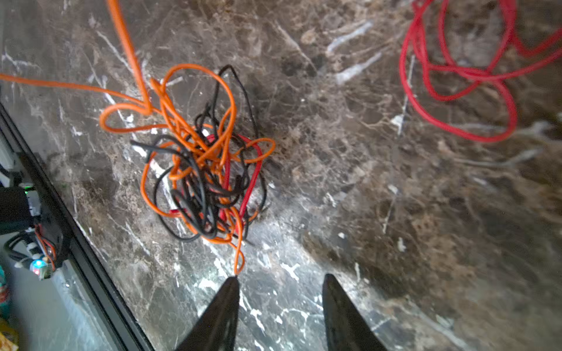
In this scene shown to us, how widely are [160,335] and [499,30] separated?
12.66 inches

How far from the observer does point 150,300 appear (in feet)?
0.67

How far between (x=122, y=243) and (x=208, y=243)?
0.439 feet

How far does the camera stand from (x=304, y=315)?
0.13 metres

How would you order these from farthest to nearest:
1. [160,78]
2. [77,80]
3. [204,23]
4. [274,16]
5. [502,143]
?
[77,80] → [160,78] → [204,23] → [274,16] → [502,143]

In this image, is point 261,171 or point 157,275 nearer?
point 261,171

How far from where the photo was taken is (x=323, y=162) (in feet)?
0.38

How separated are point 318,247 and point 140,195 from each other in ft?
0.60

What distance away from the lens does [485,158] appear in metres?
0.08

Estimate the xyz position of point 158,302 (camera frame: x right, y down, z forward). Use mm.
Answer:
(-124, 121, 197)

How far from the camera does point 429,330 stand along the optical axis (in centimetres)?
9.8

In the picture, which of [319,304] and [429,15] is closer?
[429,15]

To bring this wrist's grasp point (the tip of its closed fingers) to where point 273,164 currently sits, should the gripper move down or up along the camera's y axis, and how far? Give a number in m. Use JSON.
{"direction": "up", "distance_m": 0.056}

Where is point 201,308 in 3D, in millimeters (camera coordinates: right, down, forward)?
(-69, 109, 169)

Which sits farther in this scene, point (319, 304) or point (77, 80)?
point (77, 80)

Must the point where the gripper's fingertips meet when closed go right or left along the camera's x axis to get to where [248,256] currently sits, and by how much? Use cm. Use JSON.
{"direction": "left", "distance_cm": 2.2}

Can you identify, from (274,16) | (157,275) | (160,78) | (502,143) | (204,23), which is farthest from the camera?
(157,275)

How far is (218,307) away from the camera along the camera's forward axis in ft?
0.23

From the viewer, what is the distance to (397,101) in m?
0.10

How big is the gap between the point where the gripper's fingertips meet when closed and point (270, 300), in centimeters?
5.4

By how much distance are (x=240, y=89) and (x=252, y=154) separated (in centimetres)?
4.3

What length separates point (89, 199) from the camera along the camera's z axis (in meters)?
0.25

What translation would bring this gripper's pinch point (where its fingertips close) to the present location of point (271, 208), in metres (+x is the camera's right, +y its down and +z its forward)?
(-0.005, -0.028, 0.037)

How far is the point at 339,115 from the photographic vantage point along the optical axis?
0.356ft

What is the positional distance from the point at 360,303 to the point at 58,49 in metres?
0.42

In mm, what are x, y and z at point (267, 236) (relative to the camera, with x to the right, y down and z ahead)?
(-9, 40, 135)

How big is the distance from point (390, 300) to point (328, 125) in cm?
9.4
